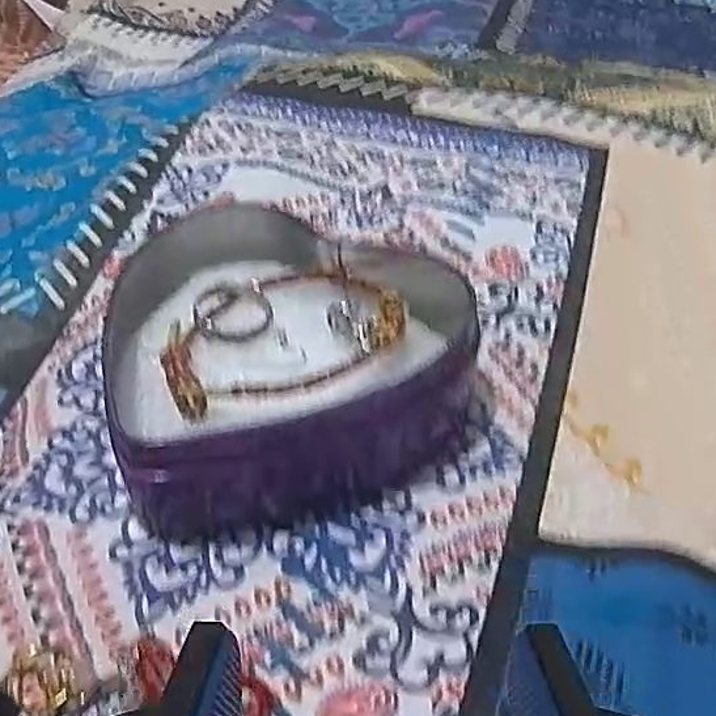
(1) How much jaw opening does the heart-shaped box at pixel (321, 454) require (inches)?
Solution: 3.6 in
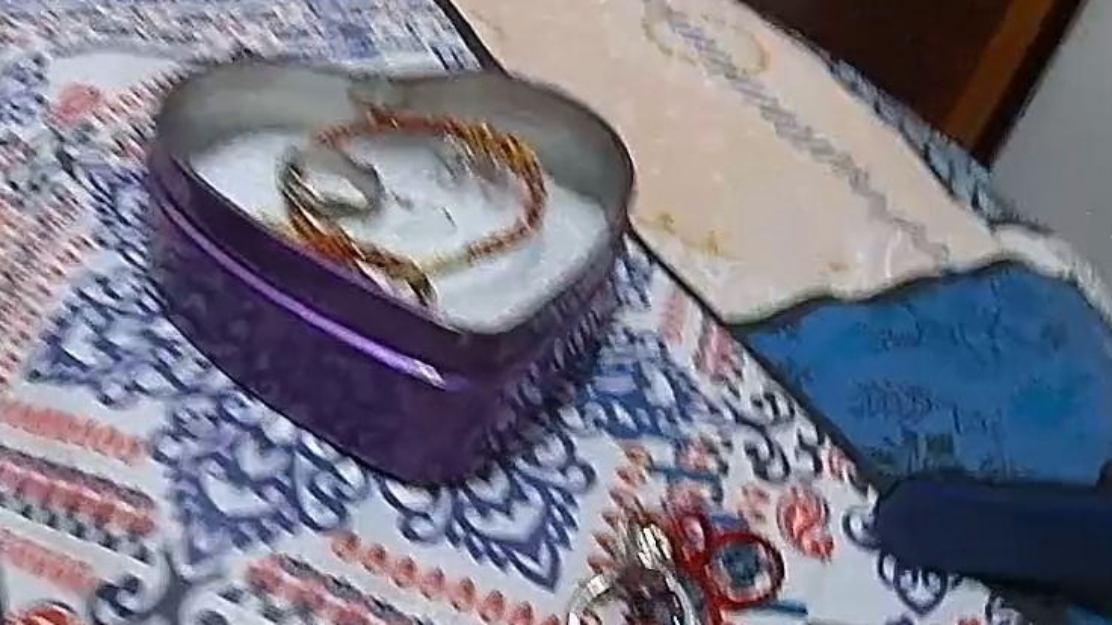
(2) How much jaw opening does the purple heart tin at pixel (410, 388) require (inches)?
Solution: 3.3 in
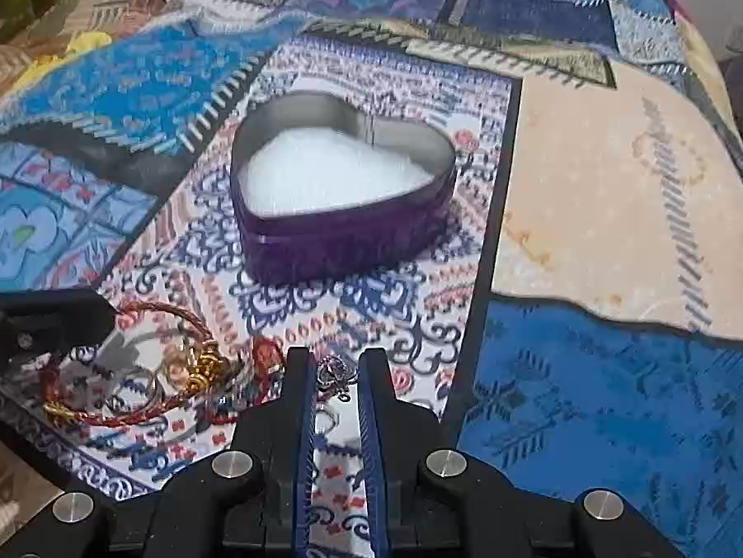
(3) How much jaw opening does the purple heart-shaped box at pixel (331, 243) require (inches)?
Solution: 3.6 in
